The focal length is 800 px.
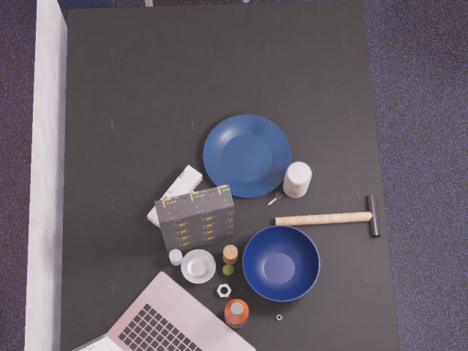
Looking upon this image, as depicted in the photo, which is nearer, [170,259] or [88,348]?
[88,348]

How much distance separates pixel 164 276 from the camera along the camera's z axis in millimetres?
2072

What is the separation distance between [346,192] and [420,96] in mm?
1046

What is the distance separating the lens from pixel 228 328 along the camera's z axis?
6.670 feet

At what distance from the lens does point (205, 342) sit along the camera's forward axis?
202.2 cm

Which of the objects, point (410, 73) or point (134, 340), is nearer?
point (134, 340)

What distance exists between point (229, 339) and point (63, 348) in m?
0.42

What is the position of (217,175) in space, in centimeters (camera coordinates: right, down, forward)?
(-4.4, -0.1, 215.7)

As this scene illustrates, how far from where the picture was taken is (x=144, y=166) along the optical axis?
2177 mm

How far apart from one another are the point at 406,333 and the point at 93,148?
1303mm

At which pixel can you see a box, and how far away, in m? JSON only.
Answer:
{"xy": [196, 218], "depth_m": 1.844}

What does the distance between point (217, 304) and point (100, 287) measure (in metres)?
0.30

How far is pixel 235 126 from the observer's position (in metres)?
2.20

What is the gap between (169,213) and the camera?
5.952ft

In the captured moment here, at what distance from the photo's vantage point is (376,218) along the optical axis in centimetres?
211.4

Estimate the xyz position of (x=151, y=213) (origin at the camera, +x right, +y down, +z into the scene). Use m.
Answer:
(-0.215, 0.100, 2.095)

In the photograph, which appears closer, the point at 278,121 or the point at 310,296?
the point at 310,296

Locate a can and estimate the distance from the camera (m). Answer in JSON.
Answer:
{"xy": [297, 179], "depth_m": 2.043}

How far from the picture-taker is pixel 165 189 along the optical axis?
2158 mm
